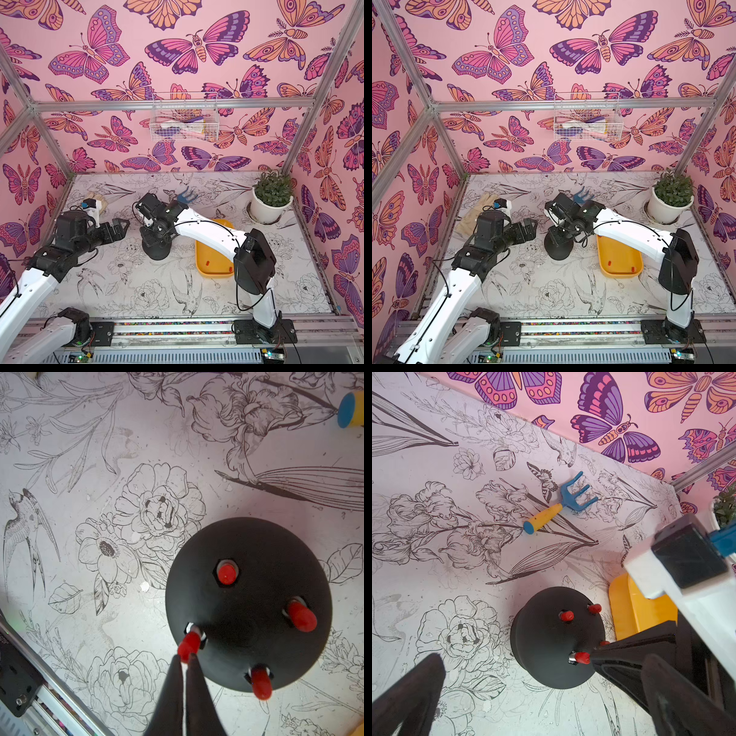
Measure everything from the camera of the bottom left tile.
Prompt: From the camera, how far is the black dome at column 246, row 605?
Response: 10.8cm.

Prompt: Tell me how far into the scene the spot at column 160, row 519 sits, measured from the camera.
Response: 23.9cm.

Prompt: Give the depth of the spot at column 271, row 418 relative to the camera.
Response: 20.3cm.

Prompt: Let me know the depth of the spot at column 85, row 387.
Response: 24.9cm.

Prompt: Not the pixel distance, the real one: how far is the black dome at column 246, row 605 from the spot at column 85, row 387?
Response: 30.0cm.

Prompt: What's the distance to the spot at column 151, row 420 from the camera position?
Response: 23.3cm.

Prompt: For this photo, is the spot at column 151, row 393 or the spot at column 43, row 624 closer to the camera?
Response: The spot at column 151, row 393.

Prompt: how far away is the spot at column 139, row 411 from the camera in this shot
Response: 23.5cm.

